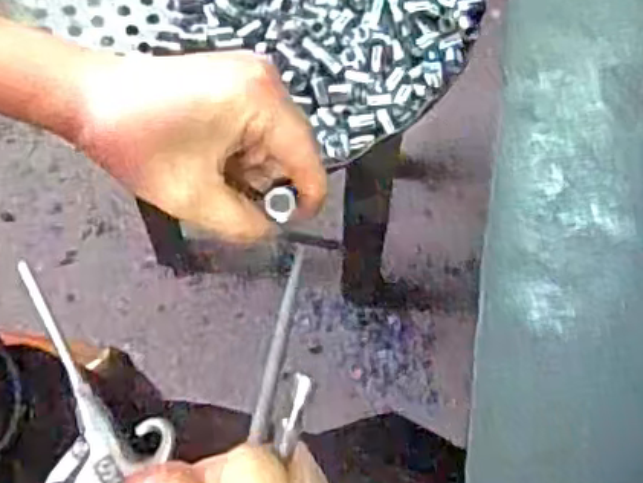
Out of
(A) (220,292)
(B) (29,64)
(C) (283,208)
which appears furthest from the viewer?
(A) (220,292)

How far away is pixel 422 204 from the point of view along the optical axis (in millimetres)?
1020

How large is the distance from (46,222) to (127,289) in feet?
0.41

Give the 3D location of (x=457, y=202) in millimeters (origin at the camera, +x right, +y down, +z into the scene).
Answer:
(162, -47, 1014)

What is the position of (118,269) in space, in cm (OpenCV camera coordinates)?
(-23.0, 3.0, 99.9)

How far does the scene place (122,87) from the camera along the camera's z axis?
0.35 m

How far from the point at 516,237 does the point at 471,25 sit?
0.33m

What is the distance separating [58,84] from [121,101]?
0.03 meters

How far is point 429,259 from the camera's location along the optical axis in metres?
0.98

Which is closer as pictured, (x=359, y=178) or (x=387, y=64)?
(x=387, y=64)

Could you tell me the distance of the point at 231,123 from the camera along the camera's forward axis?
1.156ft

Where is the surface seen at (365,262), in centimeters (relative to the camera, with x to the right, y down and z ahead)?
(5.2, 2.3, 99.8)

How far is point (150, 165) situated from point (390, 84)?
12.32 inches

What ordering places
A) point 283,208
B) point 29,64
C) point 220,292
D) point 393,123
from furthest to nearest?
point 220,292 → point 393,123 → point 283,208 → point 29,64

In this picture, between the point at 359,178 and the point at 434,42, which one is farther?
the point at 359,178

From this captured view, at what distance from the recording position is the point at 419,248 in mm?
998

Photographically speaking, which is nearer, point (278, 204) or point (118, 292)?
point (278, 204)

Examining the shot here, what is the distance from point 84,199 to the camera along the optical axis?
3.314 feet

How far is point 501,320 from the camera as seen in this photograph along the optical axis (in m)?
0.37

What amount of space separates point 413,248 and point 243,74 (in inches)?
26.49

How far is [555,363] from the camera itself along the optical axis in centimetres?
36.1

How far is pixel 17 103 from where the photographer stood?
35.2 cm

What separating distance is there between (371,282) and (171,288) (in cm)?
22.7
